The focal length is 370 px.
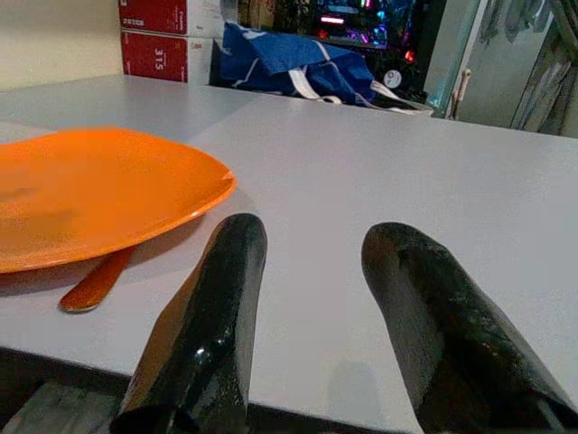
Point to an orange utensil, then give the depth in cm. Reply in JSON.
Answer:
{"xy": [95, 283], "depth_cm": 18.9}

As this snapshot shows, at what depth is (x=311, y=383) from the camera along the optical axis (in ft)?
0.502

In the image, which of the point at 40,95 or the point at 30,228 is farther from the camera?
the point at 40,95

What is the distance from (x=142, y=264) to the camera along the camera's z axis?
0.211 metres

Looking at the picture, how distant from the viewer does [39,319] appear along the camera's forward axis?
16.7 centimetres

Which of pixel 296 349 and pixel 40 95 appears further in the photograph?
pixel 40 95

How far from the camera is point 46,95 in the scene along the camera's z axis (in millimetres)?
567

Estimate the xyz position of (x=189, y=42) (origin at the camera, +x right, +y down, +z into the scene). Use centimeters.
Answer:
(-22.3, -37.7, 80.7)

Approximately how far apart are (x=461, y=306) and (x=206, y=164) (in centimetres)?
27.3

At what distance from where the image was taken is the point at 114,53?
0.808 m

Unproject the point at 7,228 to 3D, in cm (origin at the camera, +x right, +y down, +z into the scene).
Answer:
(-17.0, 1.0, 21.9)

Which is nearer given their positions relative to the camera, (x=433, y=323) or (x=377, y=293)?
(x=433, y=323)

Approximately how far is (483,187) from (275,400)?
34.9 centimetres

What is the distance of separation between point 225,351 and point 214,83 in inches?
38.66

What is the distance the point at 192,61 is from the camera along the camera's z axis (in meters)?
0.834

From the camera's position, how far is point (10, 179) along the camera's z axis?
281mm

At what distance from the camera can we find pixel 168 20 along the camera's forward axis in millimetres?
786
